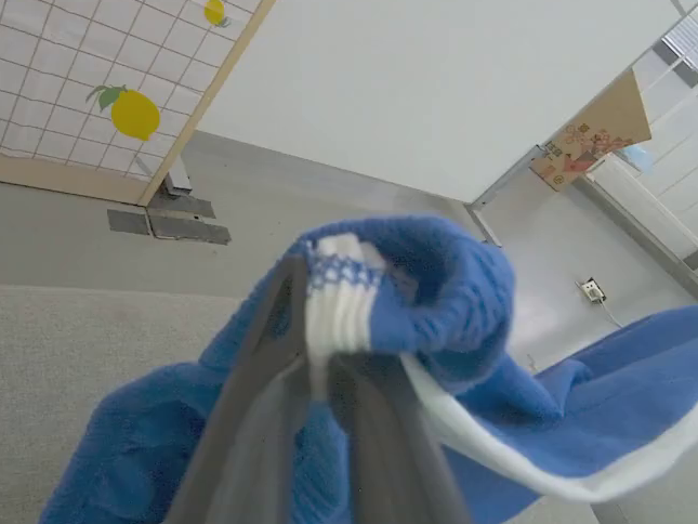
1. Depth to the spot at column 590, row 97, please. (in mm)
1523 mm
2. From the spot at column 149, row 318, how far is the spot at column 172, row 339, in mm?
25 mm
3. Report the depth value at the spot at column 458, row 134. (in mm)
1436 mm
4. Find which of the spot at column 149, row 318 and the spot at column 624, row 418 lies farther from the camera.
The spot at column 149, row 318
5. Give me the depth of the spot at column 617, row 415. (in mm)
178 mm
6. Depth of the spot at column 683, row 244 from the viewer, in mm?
3352 mm
